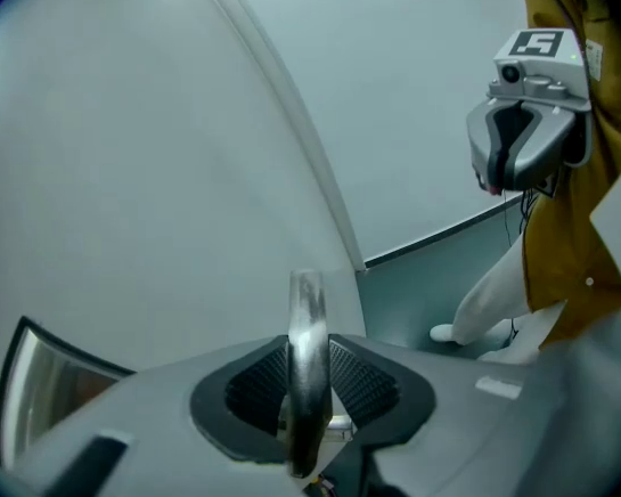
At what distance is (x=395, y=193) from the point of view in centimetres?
87.4

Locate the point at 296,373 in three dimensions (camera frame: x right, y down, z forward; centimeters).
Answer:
(-0.8, 7.9, 9.3)

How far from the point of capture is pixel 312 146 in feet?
2.164

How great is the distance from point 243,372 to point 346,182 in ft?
2.785

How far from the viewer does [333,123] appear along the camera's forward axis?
60.9 centimetres

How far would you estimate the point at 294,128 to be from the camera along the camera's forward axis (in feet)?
1.965

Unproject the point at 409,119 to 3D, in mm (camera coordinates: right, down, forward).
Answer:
(444, -577, 612)

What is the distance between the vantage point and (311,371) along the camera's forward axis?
0.094m

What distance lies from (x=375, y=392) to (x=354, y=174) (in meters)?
0.845

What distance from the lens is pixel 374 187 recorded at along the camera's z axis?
83.2 cm

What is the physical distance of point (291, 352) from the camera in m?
0.098

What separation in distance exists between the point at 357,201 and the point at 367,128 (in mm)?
355

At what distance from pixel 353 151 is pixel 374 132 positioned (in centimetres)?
12.1

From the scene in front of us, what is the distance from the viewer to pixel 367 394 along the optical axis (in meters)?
0.061

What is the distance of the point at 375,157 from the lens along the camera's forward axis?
2.387ft

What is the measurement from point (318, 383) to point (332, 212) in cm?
85.5

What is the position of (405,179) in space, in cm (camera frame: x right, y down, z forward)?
(50.1, -36.7, 82.4)
